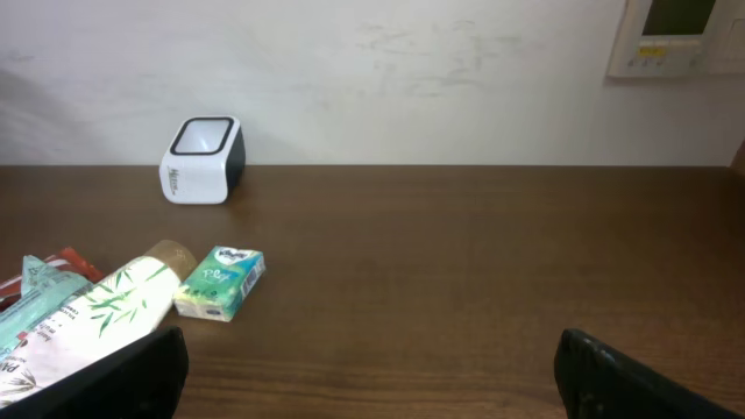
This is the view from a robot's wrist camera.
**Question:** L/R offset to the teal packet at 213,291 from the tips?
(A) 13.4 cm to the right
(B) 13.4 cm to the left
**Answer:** B

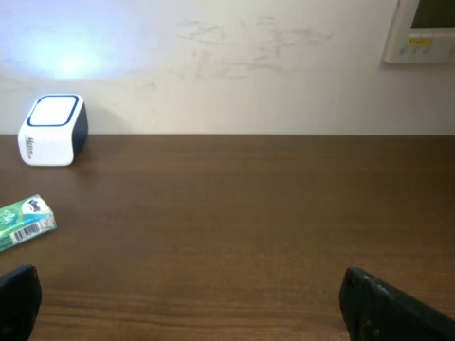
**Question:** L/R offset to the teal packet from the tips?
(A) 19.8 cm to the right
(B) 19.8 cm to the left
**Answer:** B

